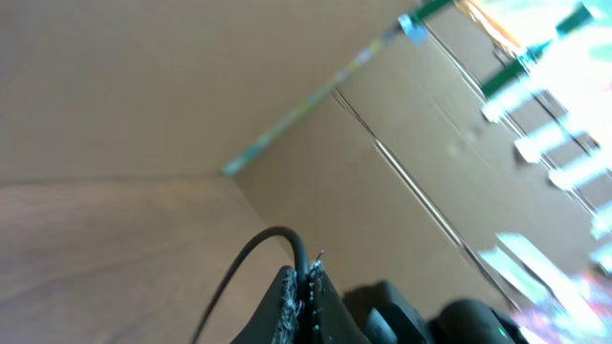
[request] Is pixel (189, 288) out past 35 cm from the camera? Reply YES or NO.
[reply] YES
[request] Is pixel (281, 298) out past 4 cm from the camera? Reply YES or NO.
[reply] YES
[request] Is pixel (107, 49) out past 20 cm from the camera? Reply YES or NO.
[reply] YES
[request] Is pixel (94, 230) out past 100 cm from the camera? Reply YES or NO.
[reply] NO
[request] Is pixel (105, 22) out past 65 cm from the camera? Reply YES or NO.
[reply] NO
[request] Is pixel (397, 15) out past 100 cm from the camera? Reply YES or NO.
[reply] NO
